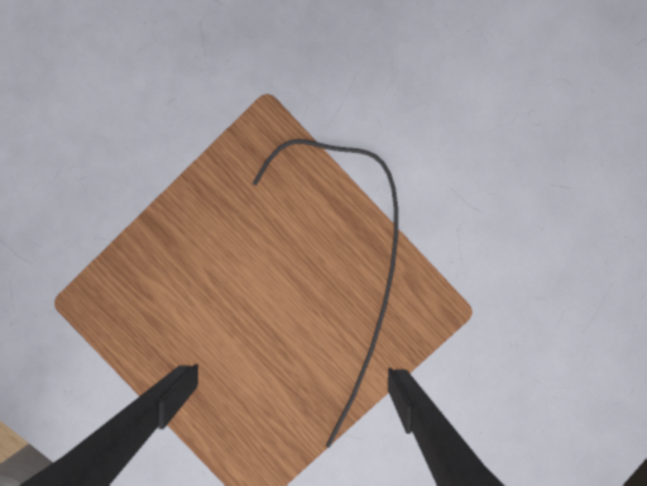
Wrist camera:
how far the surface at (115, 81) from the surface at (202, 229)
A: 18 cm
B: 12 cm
A: 18 cm
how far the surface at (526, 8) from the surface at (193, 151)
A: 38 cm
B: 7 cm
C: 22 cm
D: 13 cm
A: 38 cm
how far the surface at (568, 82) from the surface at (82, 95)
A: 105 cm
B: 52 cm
B: 52 cm
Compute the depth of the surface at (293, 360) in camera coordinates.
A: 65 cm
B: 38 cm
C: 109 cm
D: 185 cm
B: 38 cm
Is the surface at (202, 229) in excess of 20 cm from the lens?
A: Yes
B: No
A: Yes
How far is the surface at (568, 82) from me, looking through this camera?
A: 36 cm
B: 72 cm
A: 36 cm
